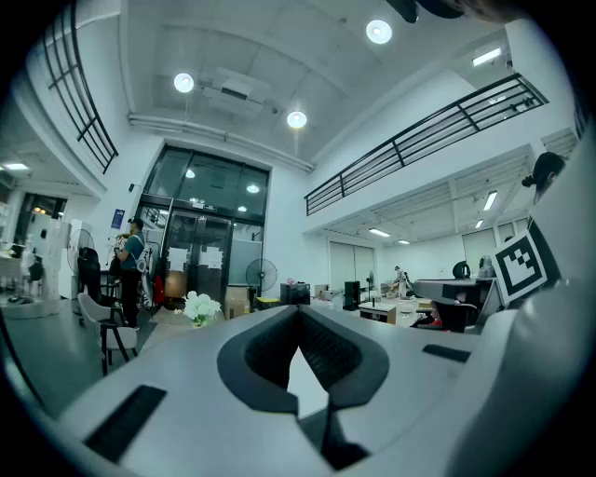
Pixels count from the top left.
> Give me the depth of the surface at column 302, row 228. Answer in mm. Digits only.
5101
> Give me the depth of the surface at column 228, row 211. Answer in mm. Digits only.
4055
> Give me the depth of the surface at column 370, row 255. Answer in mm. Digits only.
7345
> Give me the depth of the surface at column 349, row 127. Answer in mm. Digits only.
3763
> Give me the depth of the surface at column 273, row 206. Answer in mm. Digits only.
4668
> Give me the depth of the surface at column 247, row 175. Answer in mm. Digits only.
4726
